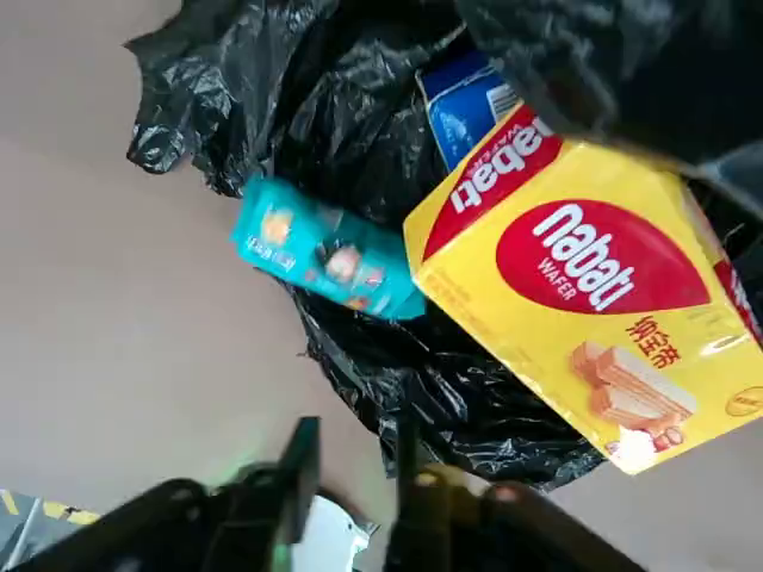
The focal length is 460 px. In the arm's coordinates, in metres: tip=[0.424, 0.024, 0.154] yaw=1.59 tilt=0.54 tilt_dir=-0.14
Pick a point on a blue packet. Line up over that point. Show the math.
Blue packet: pixel (470, 101)
Going straight down, the gripper lands at: (389, 265)
Gap right in the picture ~ 0.033 m
Gap up in the picture ~ 0.085 m
Picture right, in the arm's axes = (cos(yaw), sin(yaw)) = (cos(1.59), sin(1.59)) = (-0.019, 1.000)
Picture up, in the arm's axes = (-sin(yaw), cos(yaw)) = (-1.000, -0.019)
Move = gap right * picture right + gap up * picture up = 0.033 * (-0.019, 1.000) + 0.085 * (-1.000, -0.019) = (-0.086, 0.031) m
New position = tip + move = (0.424, 0.024) + (-0.086, 0.031) = (0.338, 0.055) m
Length of the move = sqrt((-0.086)**2 + 0.031**2) = 0.091 m
Lined up before the move (within 0.02 m)? 0.091 >= 0.02, so no
